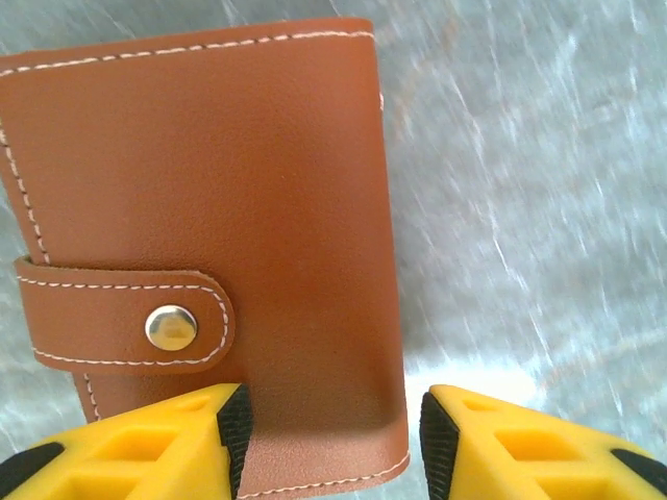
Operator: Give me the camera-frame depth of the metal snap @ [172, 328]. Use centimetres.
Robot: Depth: 8.1 centimetres.
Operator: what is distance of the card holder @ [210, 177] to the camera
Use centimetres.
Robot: About 7.7 centimetres.
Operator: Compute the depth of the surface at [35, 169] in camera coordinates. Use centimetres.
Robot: I'd estimate 7.7 centimetres.
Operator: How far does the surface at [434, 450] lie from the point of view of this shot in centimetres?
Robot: About 8.5 centimetres from the camera.
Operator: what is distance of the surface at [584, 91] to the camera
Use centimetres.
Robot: It's 10.3 centimetres away.
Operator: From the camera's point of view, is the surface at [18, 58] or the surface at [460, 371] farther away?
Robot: That's the surface at [460, 371].
